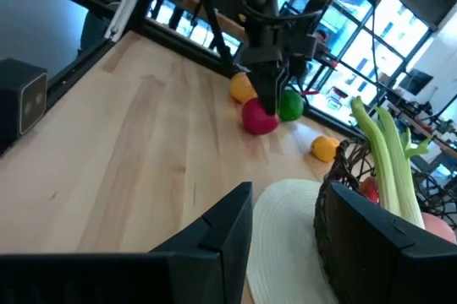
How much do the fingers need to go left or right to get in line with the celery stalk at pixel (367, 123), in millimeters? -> right: 130
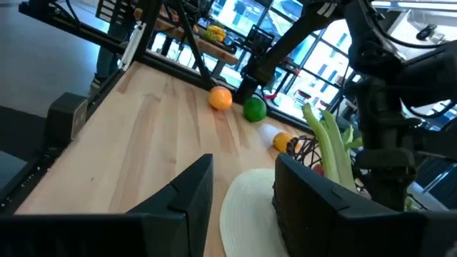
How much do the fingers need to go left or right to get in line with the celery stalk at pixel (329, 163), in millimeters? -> right: 157
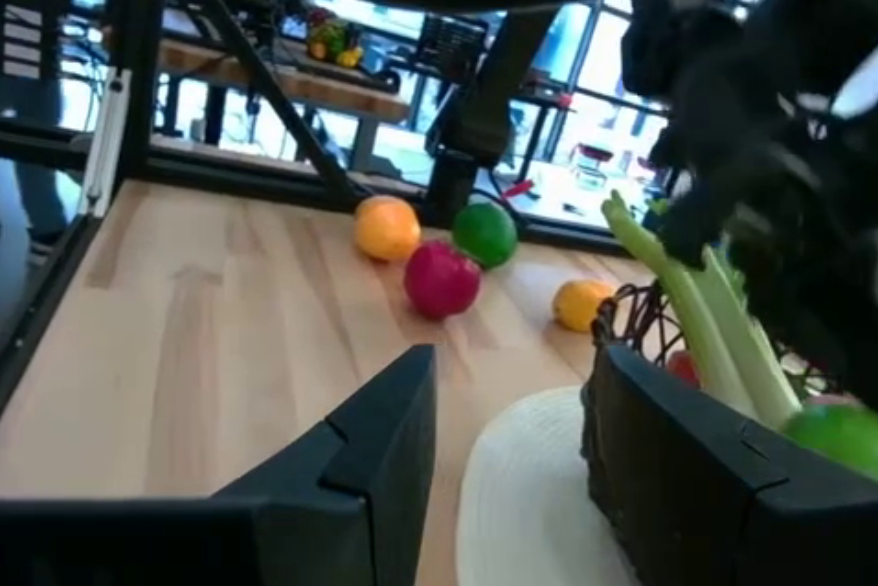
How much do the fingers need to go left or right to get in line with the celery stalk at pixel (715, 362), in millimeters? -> right: 132
